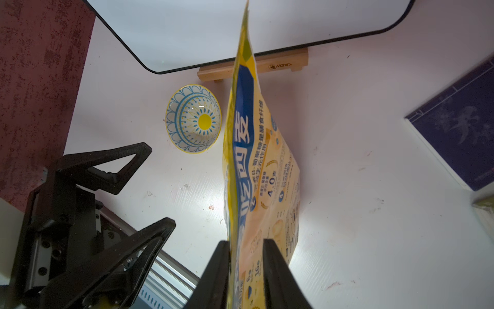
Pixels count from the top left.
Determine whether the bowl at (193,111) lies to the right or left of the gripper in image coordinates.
Left
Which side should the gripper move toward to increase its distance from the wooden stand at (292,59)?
Left
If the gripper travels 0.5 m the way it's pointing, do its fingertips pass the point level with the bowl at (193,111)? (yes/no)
Yes
